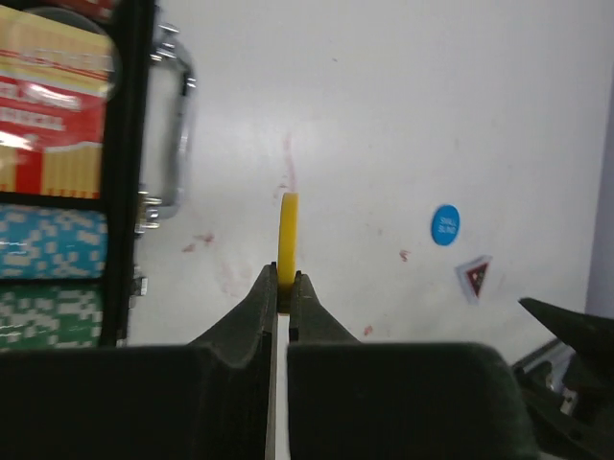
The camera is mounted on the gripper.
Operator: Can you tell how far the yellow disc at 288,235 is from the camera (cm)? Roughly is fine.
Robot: 13 centimeters
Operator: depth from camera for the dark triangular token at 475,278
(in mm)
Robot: 502 millimeters
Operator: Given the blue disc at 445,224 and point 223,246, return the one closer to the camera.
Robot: point 223,246
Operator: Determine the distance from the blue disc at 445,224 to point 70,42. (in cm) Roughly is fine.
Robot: 40 centimeters
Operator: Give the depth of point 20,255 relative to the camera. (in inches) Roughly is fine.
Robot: 7 inches
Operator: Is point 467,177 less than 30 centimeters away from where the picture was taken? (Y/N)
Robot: N
